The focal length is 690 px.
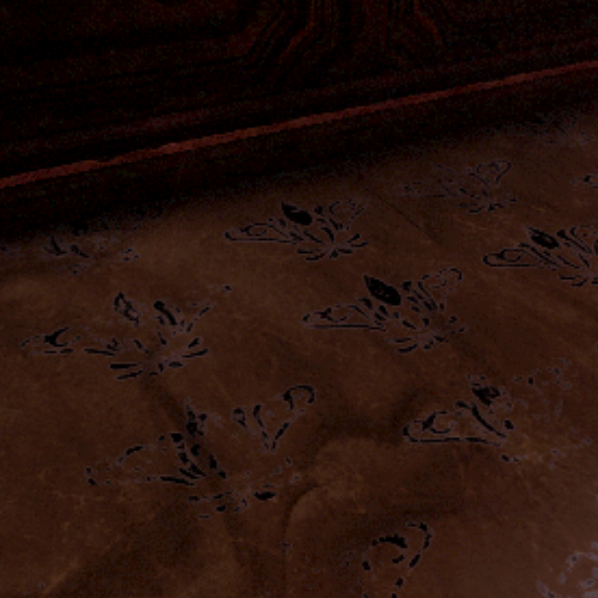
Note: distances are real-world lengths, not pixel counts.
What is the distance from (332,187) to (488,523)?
101 centimetres

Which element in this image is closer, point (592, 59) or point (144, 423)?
point (144, 423)

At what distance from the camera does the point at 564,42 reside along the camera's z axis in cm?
233

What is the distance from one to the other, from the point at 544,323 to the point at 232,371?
2.01 feet

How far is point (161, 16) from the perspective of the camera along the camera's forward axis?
1717mm

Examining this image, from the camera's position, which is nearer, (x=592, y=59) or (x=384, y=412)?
(x=384, y=412)

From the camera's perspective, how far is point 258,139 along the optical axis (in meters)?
1.75

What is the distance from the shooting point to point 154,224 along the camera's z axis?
1.61 meters

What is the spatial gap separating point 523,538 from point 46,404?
30.9 inches

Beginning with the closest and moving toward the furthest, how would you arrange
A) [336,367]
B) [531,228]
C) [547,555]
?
[547,555], [336,367], [531,228]

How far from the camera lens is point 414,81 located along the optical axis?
2051 millimetres

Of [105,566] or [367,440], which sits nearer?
[105,566]

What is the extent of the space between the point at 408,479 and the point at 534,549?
8.5 inches

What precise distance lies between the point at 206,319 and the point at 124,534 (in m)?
0.49

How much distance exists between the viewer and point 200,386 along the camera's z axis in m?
1.20

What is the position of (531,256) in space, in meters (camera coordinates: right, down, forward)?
(0.51, -0.08, 1.53)

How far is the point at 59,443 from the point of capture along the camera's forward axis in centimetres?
109

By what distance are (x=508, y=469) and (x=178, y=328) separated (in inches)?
25.5

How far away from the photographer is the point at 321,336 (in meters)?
1.31

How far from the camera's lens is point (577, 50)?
90.1 inches

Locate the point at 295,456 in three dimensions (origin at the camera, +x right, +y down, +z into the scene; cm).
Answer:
(0, 25, 107)

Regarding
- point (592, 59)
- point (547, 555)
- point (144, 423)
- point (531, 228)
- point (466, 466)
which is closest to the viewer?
point (547, 555)

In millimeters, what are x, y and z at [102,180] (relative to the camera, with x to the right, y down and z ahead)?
(-403, -225, 1609)
